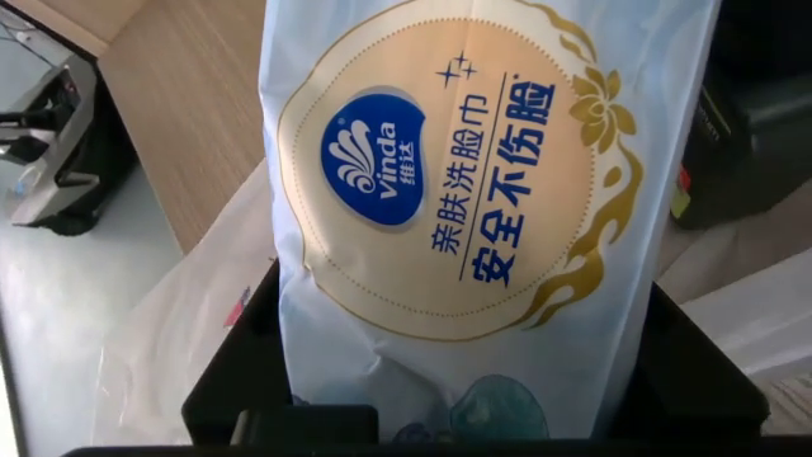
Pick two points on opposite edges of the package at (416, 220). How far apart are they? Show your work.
Physical size ~ 6.6 cm
Edge pixels: (273, 220), (664, 220)
Apparent size = 664 - 273 = 391 px
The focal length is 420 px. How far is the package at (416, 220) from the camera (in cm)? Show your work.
Depth = focal length * physical size / apparent size = 420 * 6.6 / 391 = 7.1 cm
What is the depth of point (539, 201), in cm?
6.6
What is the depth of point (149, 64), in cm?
42.5
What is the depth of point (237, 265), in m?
0.296
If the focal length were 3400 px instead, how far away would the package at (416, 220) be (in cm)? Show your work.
Depth = focal length * physical size / apparent size = 3400 * 6.6 / 391 = 57.4 cm
